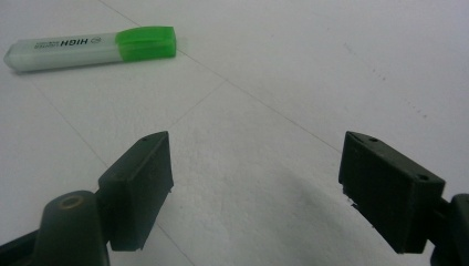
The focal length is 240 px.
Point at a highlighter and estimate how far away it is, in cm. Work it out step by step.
Pixel: (91, 47)
Endpoints: (88, 34), (91, 64)
Apparent span = sqrt((91 - 88)^2 + (64 - 34)^2) = 30 px
Actual span: about 2.3 cm
Distance = focal length * actual span / apparent span = 240 * 2.3 / 30 = 18.4 cm
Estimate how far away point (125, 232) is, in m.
0.067
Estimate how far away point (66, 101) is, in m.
0.163
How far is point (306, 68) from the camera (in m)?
0.175
